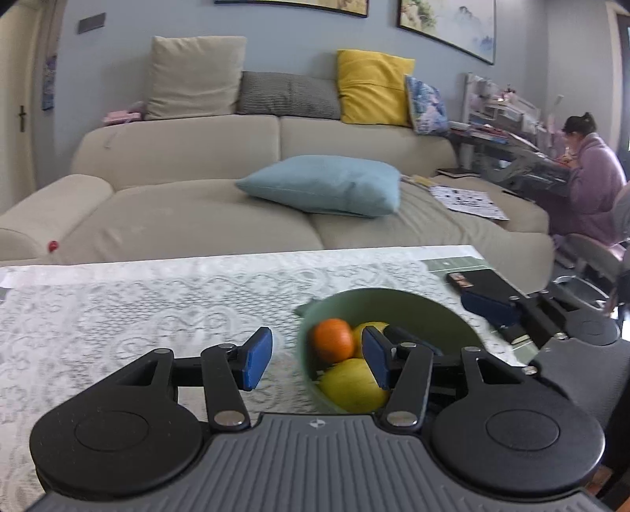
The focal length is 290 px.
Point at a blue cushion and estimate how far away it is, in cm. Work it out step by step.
Location: (340, 185)
Endpoints: (244, 178), (399, 190)
Apparent size = √((399 − 244)² + (190 − 178)²) = 155 px
Physical size ≈ 43.6 cm
Depth = focal length × physical size ÷ apparent size = 290 × 43.6 ÷ 155 = 81.6 cm
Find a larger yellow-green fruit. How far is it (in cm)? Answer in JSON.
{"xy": [349, 383], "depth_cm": 24.9}
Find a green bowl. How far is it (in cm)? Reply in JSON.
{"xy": [423, 317], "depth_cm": 33.4}
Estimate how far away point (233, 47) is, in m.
1.031
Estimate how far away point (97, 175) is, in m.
0.971
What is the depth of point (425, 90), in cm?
127.6
